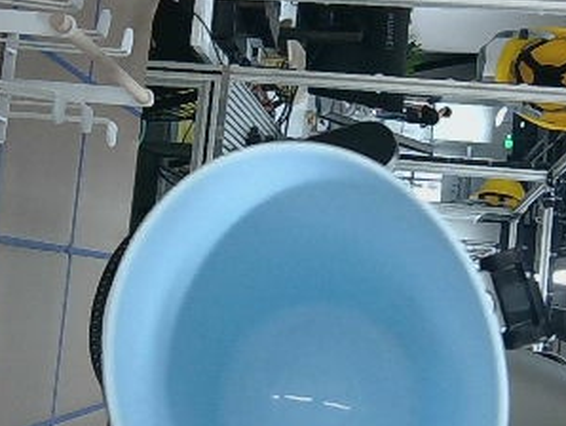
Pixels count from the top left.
How much farther than point (63, 61) is point (504, 96) from the camera?
=> 800 millimetres
What's the as-the-crow-flies distance from point (185, 227) to point (27, 229)?
=> 975 millimetres
depth from camera for point (525, 333)
=> 445 millimetres
